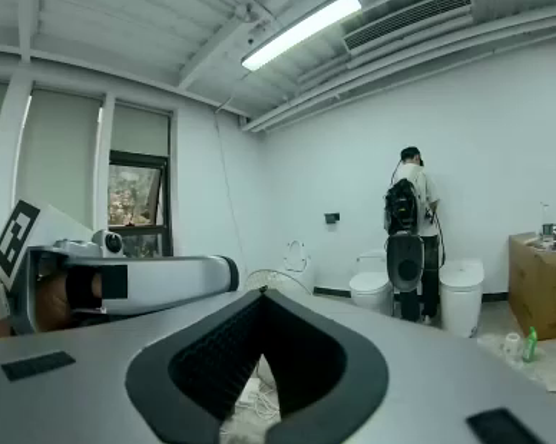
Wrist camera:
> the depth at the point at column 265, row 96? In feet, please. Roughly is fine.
9
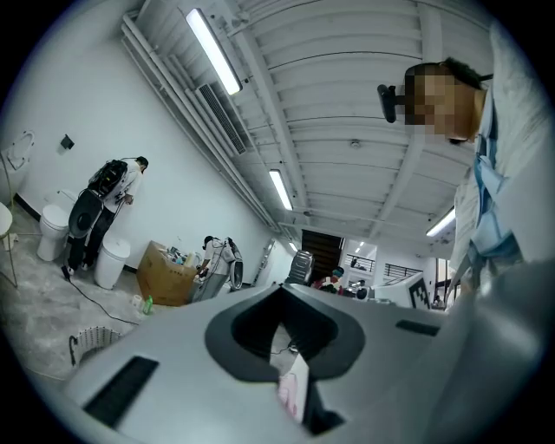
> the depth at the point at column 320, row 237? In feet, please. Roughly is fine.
13
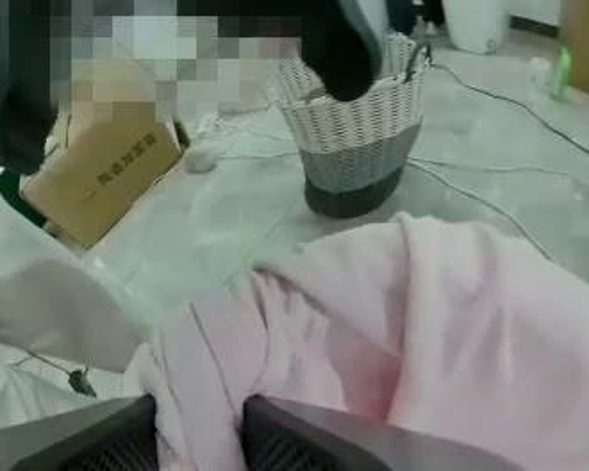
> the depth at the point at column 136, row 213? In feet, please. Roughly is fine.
4
